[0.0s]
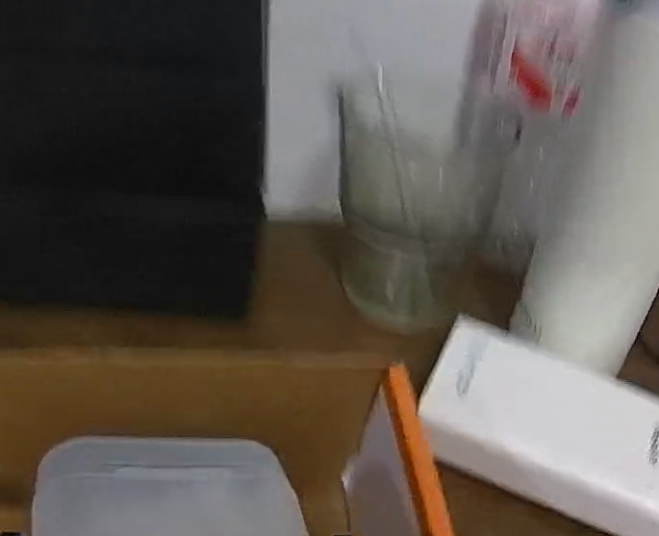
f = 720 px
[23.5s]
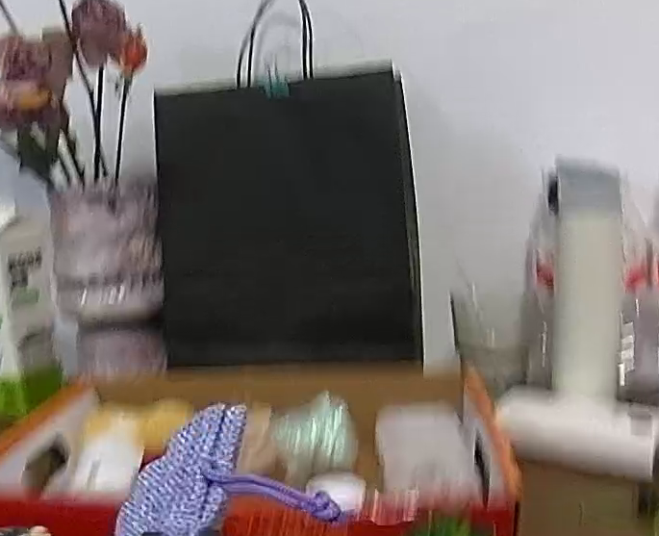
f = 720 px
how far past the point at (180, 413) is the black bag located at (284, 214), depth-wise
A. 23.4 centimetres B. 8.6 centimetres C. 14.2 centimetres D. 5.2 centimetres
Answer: C. 14.2 centimetres
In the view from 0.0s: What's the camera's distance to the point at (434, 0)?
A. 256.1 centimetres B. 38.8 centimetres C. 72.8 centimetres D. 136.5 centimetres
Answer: B. 38.8 centimetres
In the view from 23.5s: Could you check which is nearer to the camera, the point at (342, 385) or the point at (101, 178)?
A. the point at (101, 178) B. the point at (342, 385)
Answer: B. the point at (342, 385)
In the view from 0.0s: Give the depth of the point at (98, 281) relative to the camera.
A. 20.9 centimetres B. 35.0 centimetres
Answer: B. 35.0 centimetres
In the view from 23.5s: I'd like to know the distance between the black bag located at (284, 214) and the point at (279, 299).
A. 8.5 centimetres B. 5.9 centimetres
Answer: A. 8.5 centimetres
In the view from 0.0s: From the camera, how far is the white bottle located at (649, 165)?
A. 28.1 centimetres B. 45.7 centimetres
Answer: A. 28.1 centimetres
